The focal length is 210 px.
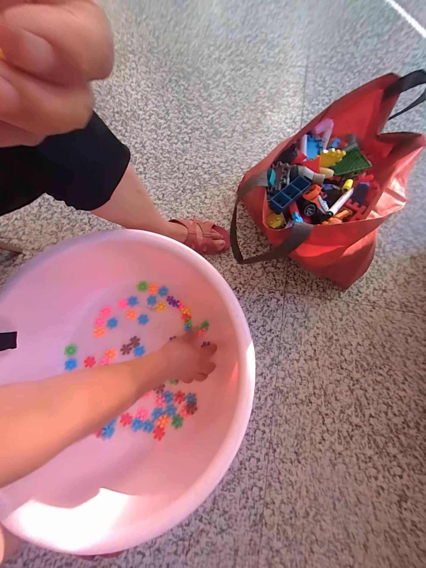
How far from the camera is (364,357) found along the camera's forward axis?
511mm

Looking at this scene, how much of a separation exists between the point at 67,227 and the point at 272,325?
0.632 m

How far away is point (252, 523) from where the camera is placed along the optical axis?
440mm

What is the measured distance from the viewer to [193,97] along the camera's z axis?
2.360ft

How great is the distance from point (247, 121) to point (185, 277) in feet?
1.935

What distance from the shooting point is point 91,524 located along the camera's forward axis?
12.54 inches

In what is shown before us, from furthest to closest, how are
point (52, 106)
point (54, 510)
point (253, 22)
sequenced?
point (253, 22) > point (54, 510) > point (52, 106)

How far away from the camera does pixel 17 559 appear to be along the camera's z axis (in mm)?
428

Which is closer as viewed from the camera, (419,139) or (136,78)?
(419,139)

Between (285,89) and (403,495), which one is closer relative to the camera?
(403,495)

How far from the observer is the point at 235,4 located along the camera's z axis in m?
0.832

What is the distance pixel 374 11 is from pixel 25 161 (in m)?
1.305

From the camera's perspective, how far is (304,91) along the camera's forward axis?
0.717m

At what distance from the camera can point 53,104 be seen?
71 mm

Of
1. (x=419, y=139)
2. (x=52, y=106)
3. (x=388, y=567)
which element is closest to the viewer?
(x=52, y=106)

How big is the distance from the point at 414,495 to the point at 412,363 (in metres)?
0.268

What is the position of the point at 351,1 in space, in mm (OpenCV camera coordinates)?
(516, -1053, 794)

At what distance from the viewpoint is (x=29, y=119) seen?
70mm

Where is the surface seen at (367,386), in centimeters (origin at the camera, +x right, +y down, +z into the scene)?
(36.1, 23.8, 49.7)

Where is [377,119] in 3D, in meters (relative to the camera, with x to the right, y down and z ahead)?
(0.333, -0.334, 0.432)

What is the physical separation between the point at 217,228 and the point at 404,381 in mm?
583

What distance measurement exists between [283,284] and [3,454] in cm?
54.1
